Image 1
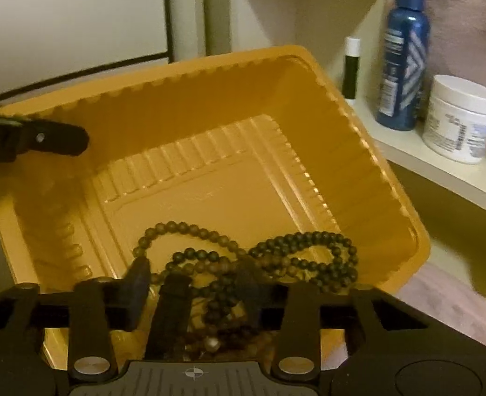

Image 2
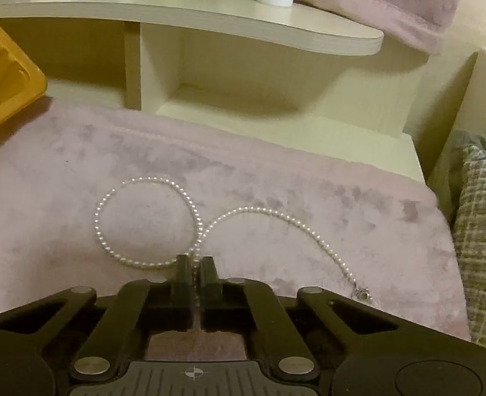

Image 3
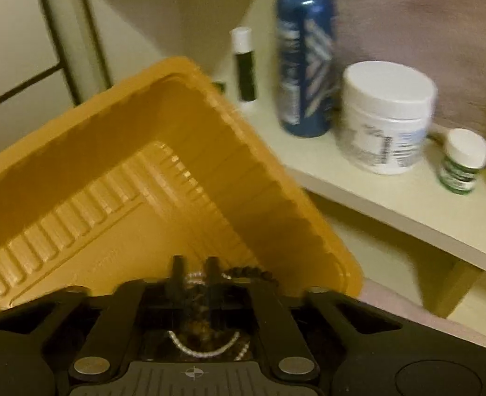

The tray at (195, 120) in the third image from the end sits eleven inches from the camera.
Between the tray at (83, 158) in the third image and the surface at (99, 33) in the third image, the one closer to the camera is the tray at (83, 158) in the third image.
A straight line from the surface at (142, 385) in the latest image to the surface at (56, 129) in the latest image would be seven inches long.
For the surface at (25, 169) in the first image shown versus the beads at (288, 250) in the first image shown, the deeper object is the beads at (288, 250) in the first image shown.
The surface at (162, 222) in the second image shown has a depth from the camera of seven inches.
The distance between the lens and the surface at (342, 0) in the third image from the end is thirteen inches.
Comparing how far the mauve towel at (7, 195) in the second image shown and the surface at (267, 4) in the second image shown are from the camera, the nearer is the mauve towel at (7, 195) in the second image shown.
